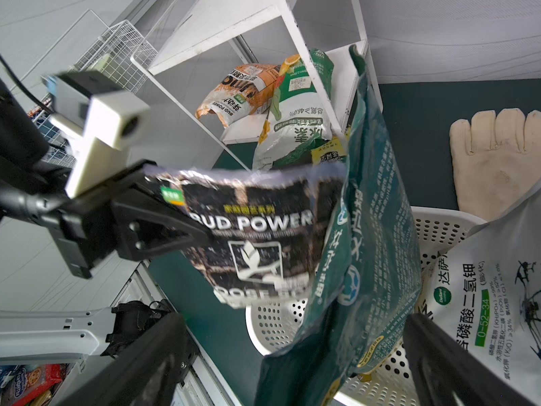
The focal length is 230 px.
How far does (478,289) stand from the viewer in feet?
0.702

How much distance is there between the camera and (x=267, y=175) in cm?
17.2

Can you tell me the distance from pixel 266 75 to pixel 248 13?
178 millimetres

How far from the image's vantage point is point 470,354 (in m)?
0.067

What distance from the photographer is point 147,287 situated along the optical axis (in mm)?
711

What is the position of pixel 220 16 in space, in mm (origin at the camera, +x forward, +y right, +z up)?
(302, -65, 229)

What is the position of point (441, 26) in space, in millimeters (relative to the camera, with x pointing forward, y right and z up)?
(416, 339, 326)

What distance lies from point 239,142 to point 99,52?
390 mm

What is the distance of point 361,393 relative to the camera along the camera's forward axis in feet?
0.918

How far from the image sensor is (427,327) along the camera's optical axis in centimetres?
7.9

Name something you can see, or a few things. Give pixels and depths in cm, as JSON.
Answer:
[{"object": "beige glove", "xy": [502, 158], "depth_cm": 34.1}, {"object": "green-and-white bag", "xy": [296, 116], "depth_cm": 35.1}, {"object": "orange bag", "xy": [239, 91], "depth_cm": 40.8}]

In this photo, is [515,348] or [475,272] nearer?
[515,348]

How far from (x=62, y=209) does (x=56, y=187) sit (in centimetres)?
3.6

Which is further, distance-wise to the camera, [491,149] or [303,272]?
[491,149]

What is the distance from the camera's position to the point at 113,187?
0.202 m

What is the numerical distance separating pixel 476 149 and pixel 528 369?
0.344m

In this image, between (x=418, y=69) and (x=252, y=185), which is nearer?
(x=252, y=185)

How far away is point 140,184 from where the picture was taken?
0.679ft
